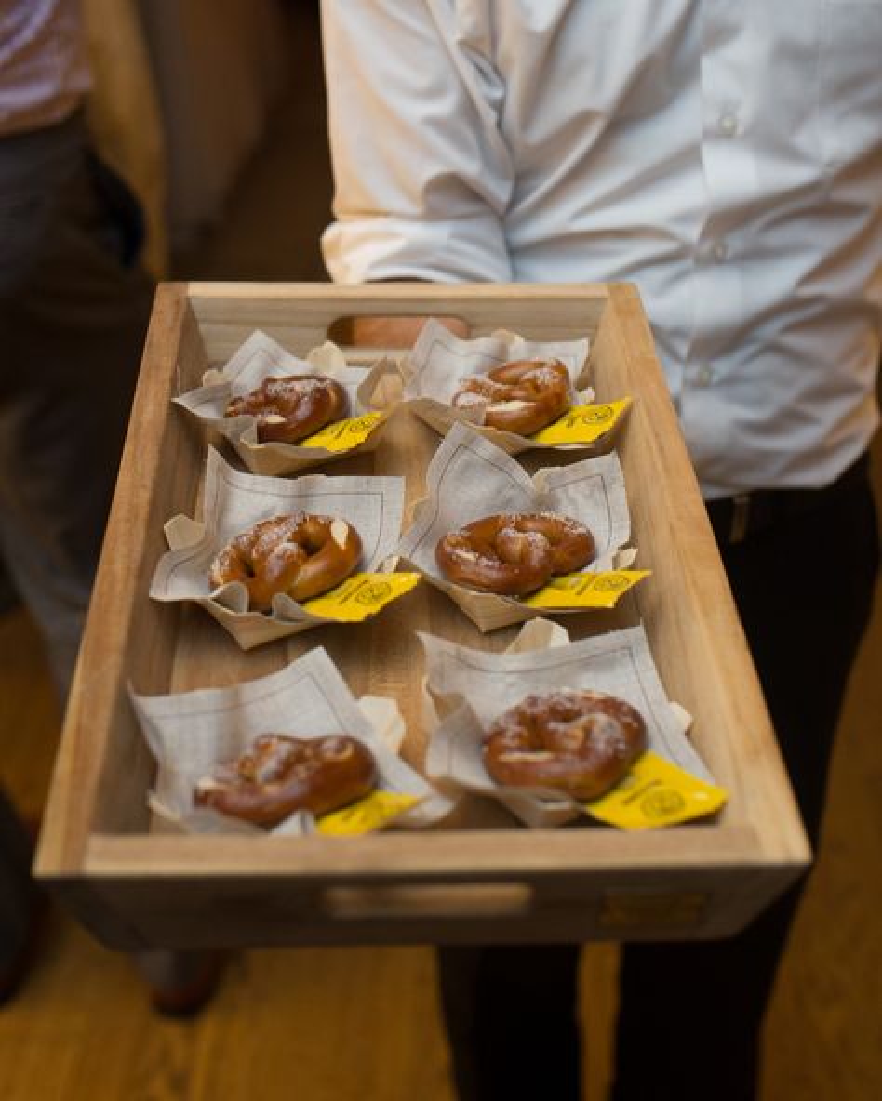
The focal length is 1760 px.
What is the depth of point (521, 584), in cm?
106.3
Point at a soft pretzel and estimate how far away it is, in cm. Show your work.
Pixel: (289, 778)
Endpoints: (194, 795), (374, 763)
Span in the image = sqrt((374 - 194)**2 + (795 - 763)**2) = 183 px
True span ~ 9.7 cm
Distance = focal length * true span / span in the image = 1760 * 9.7 / 183 = 93.3 cm
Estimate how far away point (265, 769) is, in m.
0.941
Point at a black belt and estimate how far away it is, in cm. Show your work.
Pixel: (776, 504)
Endpoints: (711, 525), (868, 475)
Span in the image = sqrt((868 - 711)**2 + (525 - 475)**2) = 165 px
True span ~ 12.1 cm
Distance = focal length * true span / span in the image = 1760 * 12.1 / 165 = 129.1 cm
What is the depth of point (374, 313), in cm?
125.8
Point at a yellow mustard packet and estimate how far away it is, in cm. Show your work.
Pixel: (655, 796)
Endpoints: (585, 804), (724, 789)
Span in the image = sqrt((724 - 585)**2 + (804 - 789)**2) = 140 px
True span ~ 7.4 cm
Distance = focal length * true span / span in the image = 1760 * 7.4 / 140 = 93.0 cm
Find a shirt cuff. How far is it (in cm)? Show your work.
Pixel: (417, 250)
Endpoints: (322, 248), (507, 252)
Span in the image = sqrt((507 - 322)**2 + (252 - 248)**2) = 185 px
True span ~ 13.4 cm
Distance = focal length * true span / span in the image = 1760 * 13.4 / 185 = 127.5 cm
